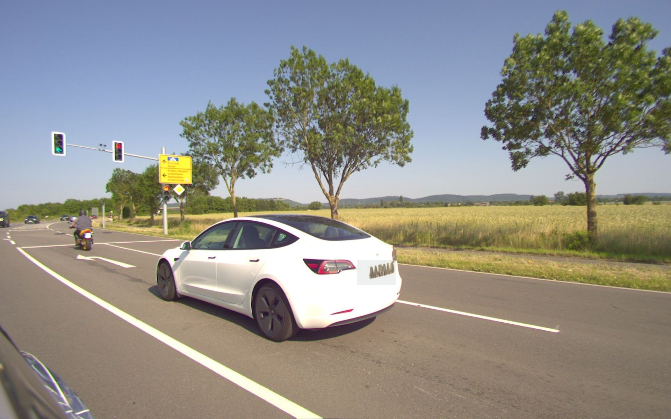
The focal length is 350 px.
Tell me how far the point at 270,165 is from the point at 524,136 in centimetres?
2166

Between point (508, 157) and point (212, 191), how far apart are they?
38.4m

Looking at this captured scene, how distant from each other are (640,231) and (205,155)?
34.7 metres

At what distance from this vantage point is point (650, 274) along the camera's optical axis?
8.33 metres

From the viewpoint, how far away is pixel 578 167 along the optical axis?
14.9 meters

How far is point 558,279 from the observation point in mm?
7760

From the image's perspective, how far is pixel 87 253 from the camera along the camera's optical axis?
13665mm

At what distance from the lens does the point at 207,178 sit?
45.8 m

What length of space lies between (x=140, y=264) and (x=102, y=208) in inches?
1496

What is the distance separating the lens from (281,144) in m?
26.2

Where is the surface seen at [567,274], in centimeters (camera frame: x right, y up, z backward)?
(568, -155, -833)

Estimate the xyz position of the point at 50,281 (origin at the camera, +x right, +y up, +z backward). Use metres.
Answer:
(-6.16, -1.58, -7.69)

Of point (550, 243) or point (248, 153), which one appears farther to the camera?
point (248, 153)

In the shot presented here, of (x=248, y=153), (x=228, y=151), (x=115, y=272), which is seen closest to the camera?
(x=115, y=272)

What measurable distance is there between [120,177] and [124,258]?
6237 centimetres

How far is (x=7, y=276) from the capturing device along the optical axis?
336 inches

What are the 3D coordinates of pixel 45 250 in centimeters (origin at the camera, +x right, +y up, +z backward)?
(-1234, -176, -1509)

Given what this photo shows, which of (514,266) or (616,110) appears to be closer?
(514,266)

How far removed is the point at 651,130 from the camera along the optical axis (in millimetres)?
14851

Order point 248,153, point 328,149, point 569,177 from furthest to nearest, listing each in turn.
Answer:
point 248,153 → point 328,149 → point 569,177

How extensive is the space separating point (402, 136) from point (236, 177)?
16923 millimetres

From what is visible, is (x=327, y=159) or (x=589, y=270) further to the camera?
(x=327, y=159)

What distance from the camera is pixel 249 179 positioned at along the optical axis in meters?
39.9
